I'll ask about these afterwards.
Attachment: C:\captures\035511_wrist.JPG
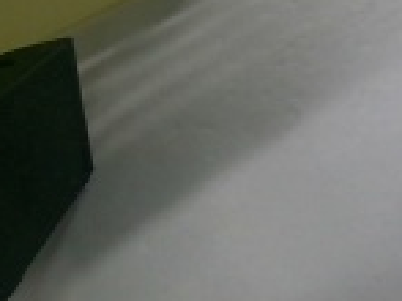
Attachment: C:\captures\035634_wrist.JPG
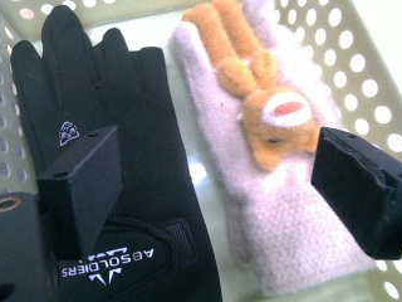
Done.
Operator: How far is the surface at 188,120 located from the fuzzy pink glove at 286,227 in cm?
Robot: 9.8 centimetres
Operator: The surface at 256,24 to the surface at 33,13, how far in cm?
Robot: 16.0 centimetres
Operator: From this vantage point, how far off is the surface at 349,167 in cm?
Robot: 8.3 centimetres
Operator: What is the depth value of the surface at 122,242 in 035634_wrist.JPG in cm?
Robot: 13.6 centimetres
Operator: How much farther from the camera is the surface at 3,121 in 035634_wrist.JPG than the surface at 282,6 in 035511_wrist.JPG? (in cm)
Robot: 5.6 centimetres
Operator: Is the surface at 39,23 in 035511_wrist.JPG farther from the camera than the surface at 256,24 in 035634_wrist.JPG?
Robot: no
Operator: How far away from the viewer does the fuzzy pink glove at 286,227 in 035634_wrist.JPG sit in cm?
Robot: 14.3 centimetres
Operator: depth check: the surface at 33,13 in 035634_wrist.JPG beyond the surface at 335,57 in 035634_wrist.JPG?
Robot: yes
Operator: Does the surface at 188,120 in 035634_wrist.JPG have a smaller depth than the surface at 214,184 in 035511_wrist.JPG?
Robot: no
